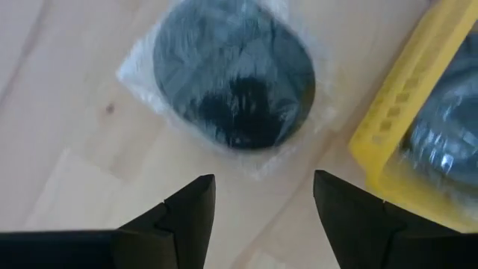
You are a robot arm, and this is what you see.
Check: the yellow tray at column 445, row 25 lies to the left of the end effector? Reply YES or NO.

NO

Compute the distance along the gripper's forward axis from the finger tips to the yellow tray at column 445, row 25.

0.6 centimetres.

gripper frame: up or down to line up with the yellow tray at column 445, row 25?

Up.

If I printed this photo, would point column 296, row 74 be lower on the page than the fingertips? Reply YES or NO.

NO.

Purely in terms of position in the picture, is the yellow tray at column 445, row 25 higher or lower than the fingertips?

Higher.

